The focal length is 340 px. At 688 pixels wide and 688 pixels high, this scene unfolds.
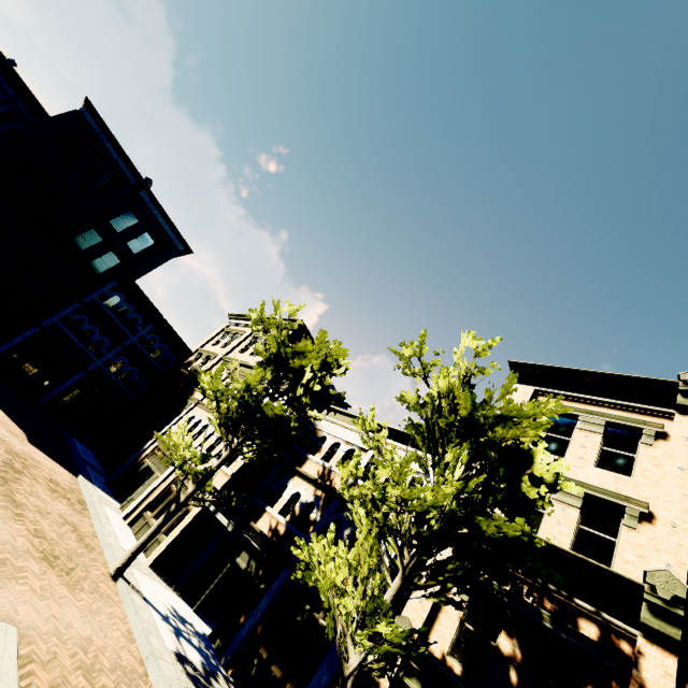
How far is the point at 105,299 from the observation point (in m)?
25.3

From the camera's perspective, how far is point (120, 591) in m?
9.66

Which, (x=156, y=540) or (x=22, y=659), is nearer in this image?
(x=22, y=659)

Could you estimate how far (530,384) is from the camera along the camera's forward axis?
14922mm

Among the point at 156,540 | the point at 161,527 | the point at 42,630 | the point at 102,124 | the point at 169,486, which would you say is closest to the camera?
the point at 42,630

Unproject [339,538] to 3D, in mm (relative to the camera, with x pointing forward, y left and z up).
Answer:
(12383, 174, -6985)

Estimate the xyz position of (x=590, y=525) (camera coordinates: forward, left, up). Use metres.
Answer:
(10.19, -7.31, -5.36)

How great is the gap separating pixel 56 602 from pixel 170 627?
4.17 m

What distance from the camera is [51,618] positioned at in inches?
258

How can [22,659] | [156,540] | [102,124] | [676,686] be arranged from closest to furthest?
[22,659] < [676,686] < [156,540] < [102,124]

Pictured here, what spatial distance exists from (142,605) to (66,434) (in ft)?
52.9

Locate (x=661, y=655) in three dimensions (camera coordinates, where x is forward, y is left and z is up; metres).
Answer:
(7.58, -7.00, -6.86)

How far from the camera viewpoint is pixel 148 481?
17344 millimetres

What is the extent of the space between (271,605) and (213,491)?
465cm

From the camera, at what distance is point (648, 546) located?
9195 mm

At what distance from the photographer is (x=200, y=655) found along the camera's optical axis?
10008 mm

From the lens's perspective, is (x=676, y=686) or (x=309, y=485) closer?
(x=676, y=686)

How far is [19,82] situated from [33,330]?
57.9ft

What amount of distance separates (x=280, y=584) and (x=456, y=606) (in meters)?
6.98

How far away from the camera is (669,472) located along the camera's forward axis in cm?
1019

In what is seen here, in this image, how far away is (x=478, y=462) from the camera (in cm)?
889

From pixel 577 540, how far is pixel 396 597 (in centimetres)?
618

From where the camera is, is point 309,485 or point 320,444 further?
point 320,444
